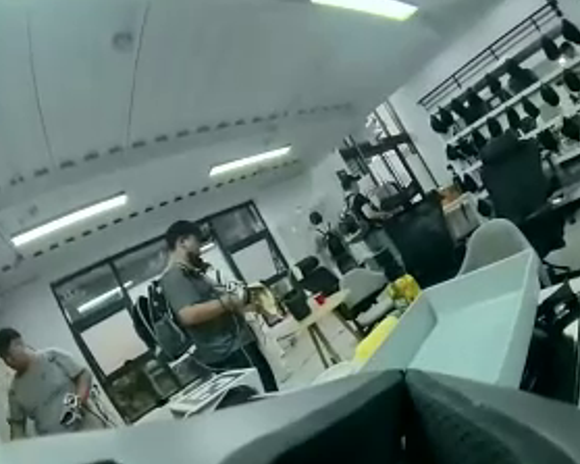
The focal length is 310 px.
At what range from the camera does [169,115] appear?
2.93 metres

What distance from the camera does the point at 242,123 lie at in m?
3.75

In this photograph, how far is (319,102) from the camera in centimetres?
397.6

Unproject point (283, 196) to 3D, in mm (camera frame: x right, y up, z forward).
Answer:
(-100, 514, 4723)

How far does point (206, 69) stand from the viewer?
8.357 ft

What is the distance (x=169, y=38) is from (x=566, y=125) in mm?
3366

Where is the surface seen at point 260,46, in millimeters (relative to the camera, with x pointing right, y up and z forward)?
(-323, 1541, 2530)

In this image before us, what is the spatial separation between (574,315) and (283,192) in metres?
4.59

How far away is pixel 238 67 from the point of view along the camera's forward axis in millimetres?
2687

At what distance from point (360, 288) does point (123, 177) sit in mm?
2617

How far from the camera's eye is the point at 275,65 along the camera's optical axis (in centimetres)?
286.9

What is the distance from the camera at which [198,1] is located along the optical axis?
1.83 m

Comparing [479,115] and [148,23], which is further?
[479,115]

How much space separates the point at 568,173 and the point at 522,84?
3.681 ft

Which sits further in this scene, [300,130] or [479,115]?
[300,130]

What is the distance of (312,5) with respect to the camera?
1.95m

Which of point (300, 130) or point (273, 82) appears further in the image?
point (300, 130)
